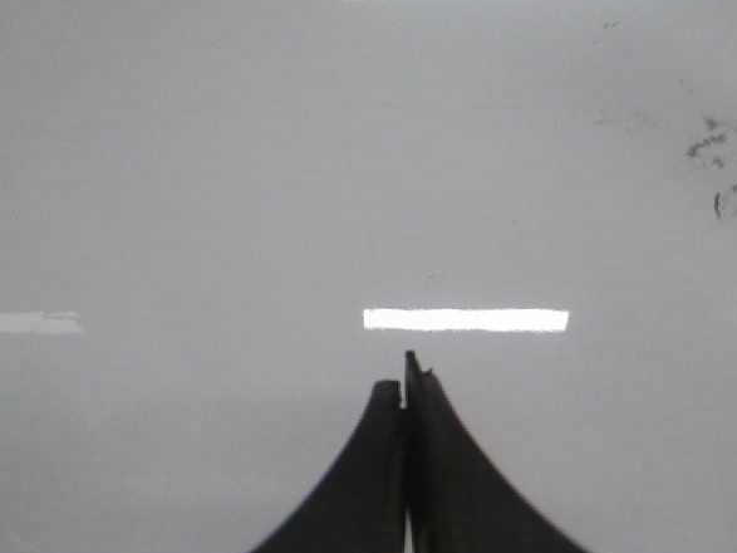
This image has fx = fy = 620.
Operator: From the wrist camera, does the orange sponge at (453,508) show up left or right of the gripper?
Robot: I can't see the orange sponge here.
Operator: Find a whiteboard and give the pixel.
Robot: (190,157)
